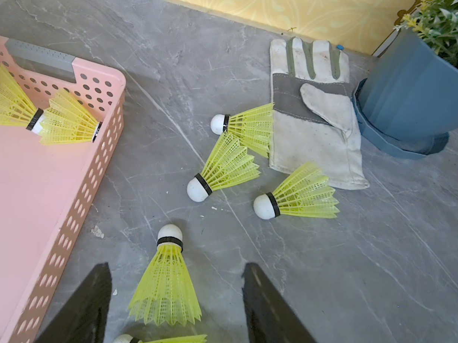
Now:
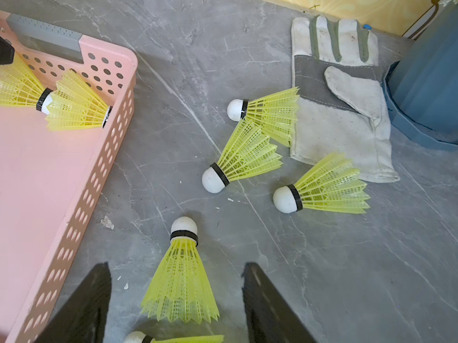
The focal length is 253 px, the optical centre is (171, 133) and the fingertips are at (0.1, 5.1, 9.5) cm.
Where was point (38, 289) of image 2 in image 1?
[30, 293]
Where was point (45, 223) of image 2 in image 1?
[37, 233]
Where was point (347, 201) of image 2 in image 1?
[319, 206]
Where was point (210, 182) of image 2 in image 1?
[194, 192]
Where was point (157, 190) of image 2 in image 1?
[145, 200]
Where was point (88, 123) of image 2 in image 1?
[79, 138]
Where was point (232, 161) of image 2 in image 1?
[215, 171]
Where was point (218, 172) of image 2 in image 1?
[201, 182]
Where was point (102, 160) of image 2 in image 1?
[92, 172]
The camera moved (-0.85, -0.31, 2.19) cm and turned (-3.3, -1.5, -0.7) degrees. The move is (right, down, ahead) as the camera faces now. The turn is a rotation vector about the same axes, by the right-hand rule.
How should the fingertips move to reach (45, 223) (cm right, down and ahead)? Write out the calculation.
Same point in image 1: (37, 233)
Lens distortion: small
With the camera's turn undone = (37, 233) rotated by (3.3, 1.5, 0.7) degrees = (47, 214)
Parallax in y = 214 - 223 = -9 px, too small to triangulate
Estimated depth: about 25.5 cm
Right of the camera: about -12.9 cm
Down from the camera: about 8.5 cm
From the fingertips = (right, down, depth) - fingertips = (-12.9, 8.5, 25.5) - (0.1, 5.1, 9.5) = (-13.0, 3.4, 16.0) cm
Between the fingers? no
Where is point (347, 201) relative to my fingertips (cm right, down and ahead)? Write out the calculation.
Same point in image 1: (319, 206)
Lens distortion: small
With the camera's turn undone = (319, 206) rotated by (3.3, 1.5, 0.7) degrees = (325, 193)
Parallax in x = 325 - 347 = -22 px
Pixels from centre = 325 - 171 = 154 px
Depth = (focal length * move right - pixels from centre * move ahead) / parallax = (253 * (-0.85) - 154 * 2.19) / (-22) = (-215.05 - 337.26) / (-22) = -552.31 / (-22) = 25.1 cm
Right of the camera: about 17.5 cm
Down from the camera: about 6.3 cm
From the fingertips = (right, down, depth) - fingertips = (17.5, 6.3, 25.1) - (0.1, 5.1, 9.5) = (17.4, 1.2, 15.6) cm
Between the fingers? no
